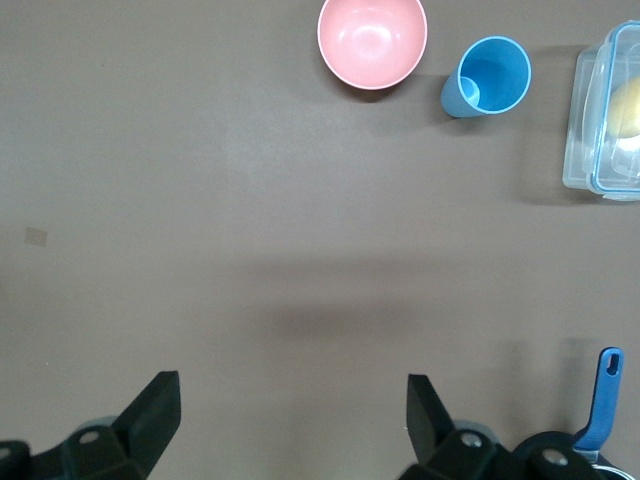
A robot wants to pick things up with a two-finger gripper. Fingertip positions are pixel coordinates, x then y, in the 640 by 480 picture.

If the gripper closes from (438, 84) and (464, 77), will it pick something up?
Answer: Yes

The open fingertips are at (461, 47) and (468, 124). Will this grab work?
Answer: Yes

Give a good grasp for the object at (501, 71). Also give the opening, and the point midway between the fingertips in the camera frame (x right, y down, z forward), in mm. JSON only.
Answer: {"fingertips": [[467, 45], [473, 123]], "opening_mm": 90, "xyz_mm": [176, -187, 458]}

